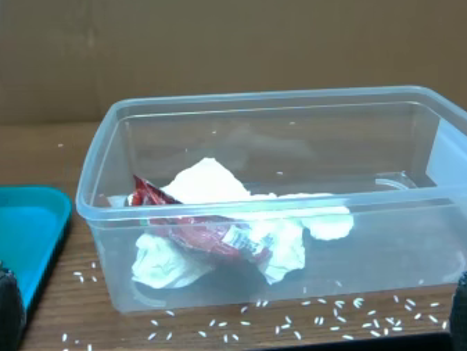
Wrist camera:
teleop check: sideways distance from claw to the red wrapper? Answer in centimetres. Answer: Left 1.8 cm
I want to know how far the red wrapper is from the camera. Answer in centimetres. Answer: 29.4 cm
